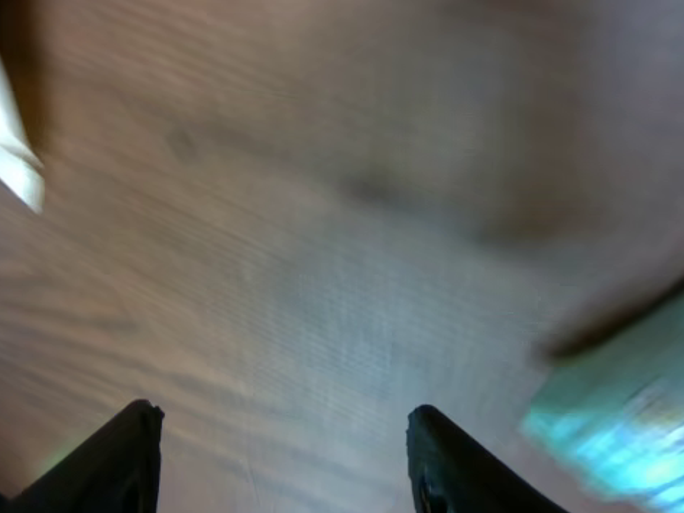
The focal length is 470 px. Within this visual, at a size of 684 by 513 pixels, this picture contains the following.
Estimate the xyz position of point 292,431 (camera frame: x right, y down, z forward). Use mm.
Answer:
(-19, 66, 175)

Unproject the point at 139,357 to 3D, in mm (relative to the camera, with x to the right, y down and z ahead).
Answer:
(-85, 43, 189)

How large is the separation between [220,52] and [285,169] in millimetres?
37

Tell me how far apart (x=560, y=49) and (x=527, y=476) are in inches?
4.69

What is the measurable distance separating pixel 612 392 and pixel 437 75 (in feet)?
0.277

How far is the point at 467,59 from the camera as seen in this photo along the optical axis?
110mm

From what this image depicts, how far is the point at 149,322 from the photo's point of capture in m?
0.179

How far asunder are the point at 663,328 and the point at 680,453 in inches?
1.06

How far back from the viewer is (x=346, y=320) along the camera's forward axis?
0.484 ft

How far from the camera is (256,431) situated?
0.181m

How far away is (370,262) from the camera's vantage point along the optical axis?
137 mm

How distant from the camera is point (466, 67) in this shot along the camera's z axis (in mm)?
110

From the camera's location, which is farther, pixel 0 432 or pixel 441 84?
pixel 0 432

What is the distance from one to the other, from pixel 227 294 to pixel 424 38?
0.327 feet

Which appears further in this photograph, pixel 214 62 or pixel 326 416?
pixel 326 416

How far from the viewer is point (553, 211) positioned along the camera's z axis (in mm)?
116

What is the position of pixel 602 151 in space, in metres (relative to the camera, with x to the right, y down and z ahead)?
(0.057, -0.023, 0.109)

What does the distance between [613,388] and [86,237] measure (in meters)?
0.176

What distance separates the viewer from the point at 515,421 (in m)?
0.141

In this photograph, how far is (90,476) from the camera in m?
0.062

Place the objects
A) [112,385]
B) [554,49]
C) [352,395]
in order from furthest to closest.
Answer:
[112,385] > [352,395] > [554,49]

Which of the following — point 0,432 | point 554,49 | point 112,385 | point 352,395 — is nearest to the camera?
point 554,49

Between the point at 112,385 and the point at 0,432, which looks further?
the point at 0,432
